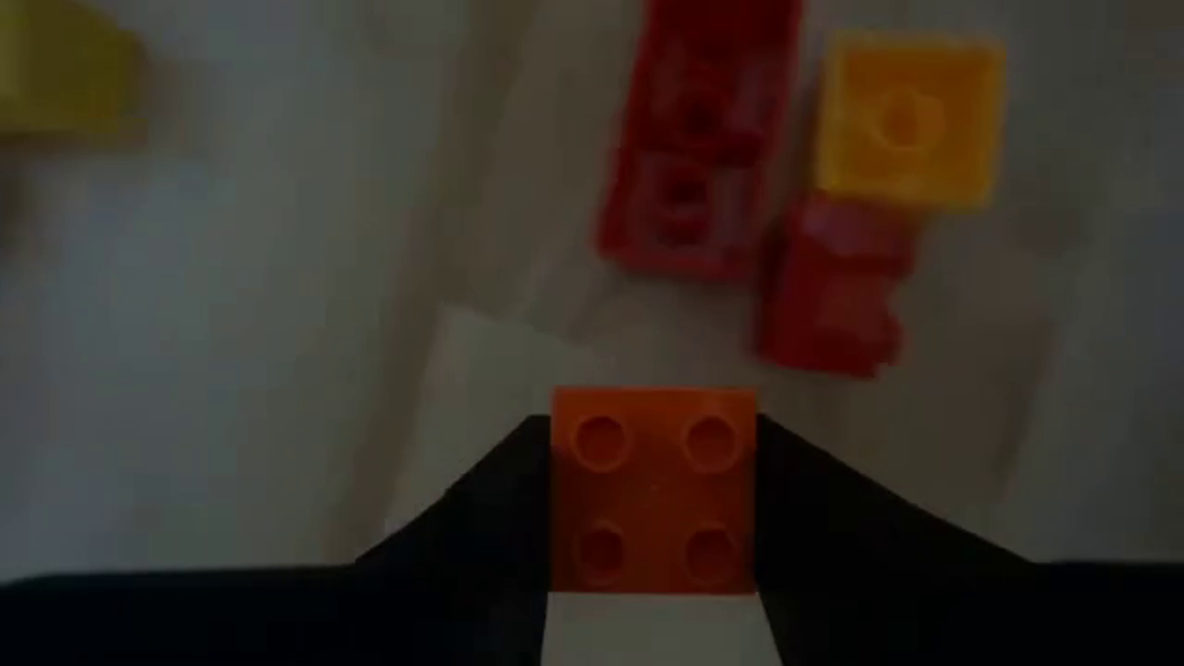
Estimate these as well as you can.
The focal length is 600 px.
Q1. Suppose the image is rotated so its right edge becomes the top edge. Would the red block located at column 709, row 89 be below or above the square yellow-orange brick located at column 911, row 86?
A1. Below.

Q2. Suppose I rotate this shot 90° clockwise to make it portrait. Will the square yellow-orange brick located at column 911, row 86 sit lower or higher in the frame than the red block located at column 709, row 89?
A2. Lower.

